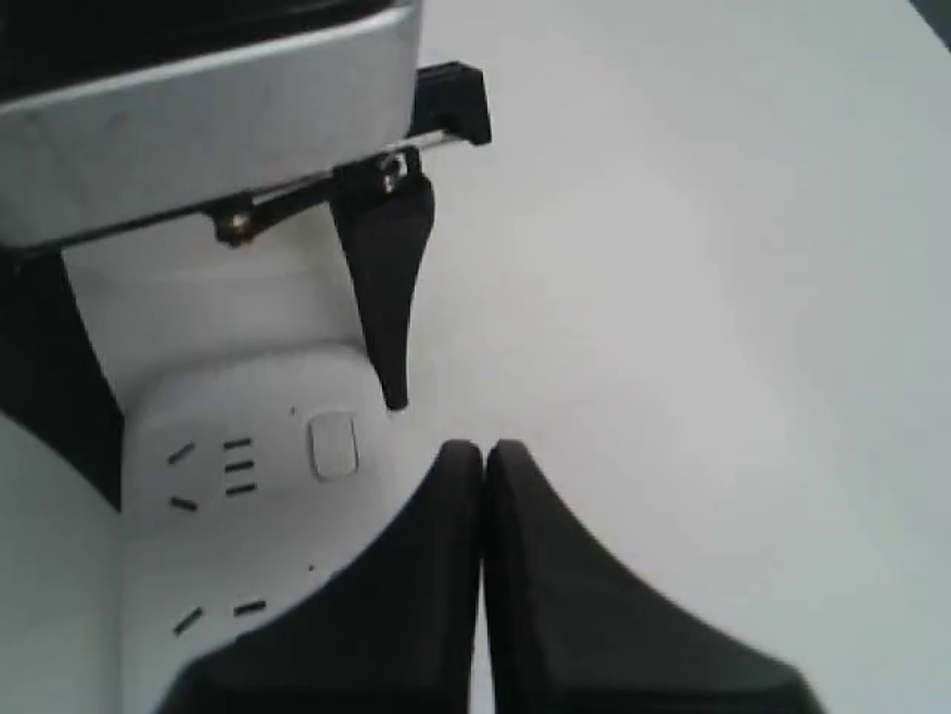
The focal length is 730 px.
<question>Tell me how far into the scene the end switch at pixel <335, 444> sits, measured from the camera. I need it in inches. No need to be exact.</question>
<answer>8 in.</answer>
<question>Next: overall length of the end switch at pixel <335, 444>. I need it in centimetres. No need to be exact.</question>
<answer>2 cm.</answer>
